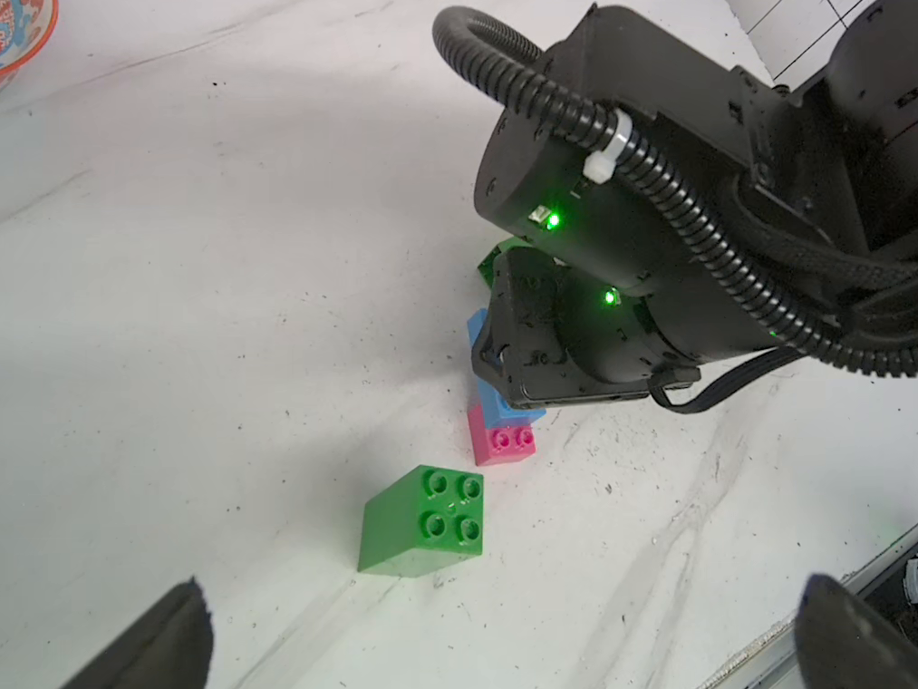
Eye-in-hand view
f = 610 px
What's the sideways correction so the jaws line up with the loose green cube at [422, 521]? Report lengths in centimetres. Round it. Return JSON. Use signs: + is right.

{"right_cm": -2}

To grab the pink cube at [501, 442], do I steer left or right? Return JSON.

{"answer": "right"}

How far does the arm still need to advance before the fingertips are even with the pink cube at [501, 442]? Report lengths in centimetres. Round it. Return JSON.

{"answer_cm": 21}

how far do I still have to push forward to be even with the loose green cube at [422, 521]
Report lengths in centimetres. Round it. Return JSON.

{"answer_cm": 12}

